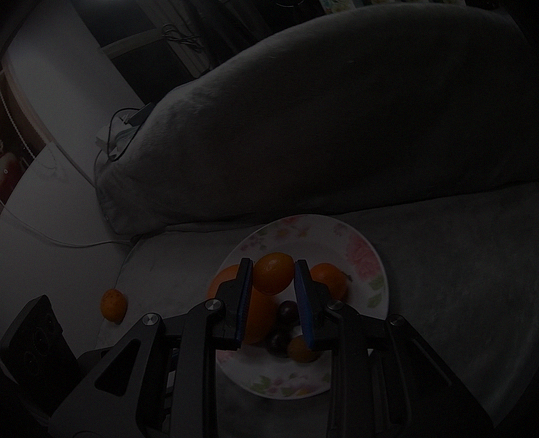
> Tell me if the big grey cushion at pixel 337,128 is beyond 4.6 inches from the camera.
Yes.
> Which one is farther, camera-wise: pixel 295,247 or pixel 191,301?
pixel 191,301
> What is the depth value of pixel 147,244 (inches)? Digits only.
16.9
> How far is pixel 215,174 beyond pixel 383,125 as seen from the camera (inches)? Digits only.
3.1
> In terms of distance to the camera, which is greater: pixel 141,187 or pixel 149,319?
pixel 141,187
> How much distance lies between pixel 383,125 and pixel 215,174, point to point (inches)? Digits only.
6.7
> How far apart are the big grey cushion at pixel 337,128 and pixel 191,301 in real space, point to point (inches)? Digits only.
10.7
